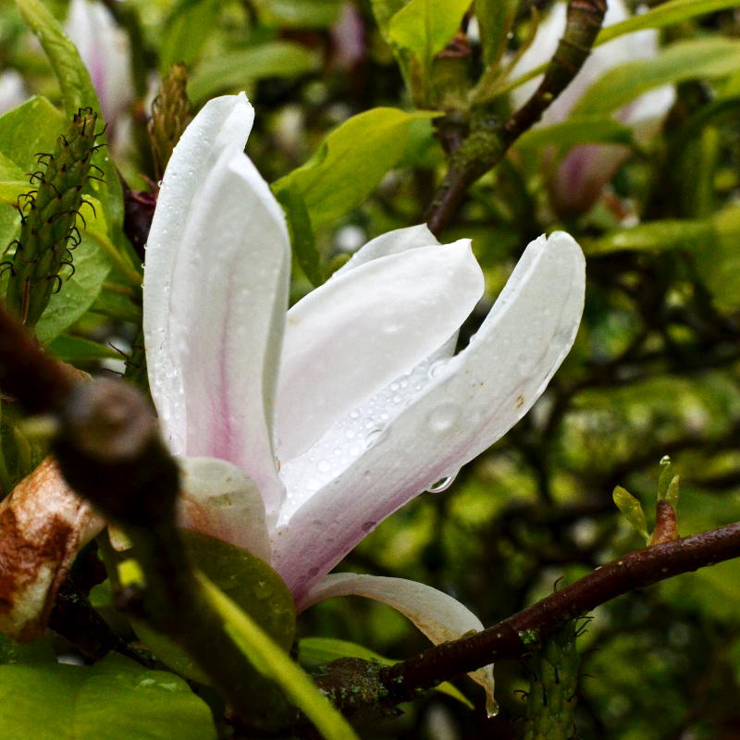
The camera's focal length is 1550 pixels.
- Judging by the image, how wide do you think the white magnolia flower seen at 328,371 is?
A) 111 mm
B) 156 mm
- A)
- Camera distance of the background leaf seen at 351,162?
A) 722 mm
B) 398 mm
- B)
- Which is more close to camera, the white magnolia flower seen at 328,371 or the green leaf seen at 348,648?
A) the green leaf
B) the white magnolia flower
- B)
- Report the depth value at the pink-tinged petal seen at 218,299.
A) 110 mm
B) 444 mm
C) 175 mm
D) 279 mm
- D)
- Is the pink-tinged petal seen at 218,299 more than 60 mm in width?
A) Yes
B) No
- B)
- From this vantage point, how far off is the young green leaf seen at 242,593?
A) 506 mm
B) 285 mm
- B)
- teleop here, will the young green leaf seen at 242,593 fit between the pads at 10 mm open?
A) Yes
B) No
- B)
